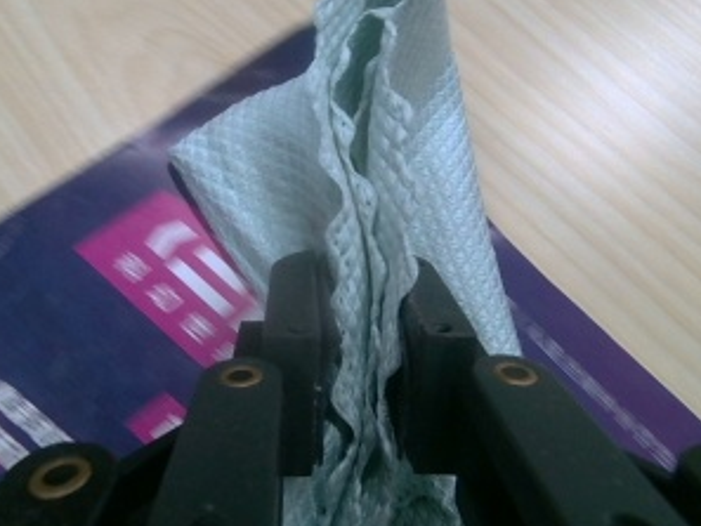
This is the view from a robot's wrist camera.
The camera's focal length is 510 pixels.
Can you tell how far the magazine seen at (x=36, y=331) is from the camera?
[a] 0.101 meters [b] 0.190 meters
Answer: [a] 0.101 meters
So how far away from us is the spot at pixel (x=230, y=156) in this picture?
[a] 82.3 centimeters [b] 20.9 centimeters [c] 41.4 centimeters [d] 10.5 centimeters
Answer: [d] 10.5 centimeters
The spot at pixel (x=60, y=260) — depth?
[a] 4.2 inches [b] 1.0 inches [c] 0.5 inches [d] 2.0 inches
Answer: [a] 4.2 inches
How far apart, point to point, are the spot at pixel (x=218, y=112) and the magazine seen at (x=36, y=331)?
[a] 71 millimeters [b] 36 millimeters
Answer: [a] 71 millimeters
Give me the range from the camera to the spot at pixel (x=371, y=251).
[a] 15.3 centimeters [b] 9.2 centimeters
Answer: [b] 9.2 centimeters
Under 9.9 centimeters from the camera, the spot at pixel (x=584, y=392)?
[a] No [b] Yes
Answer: [a] No
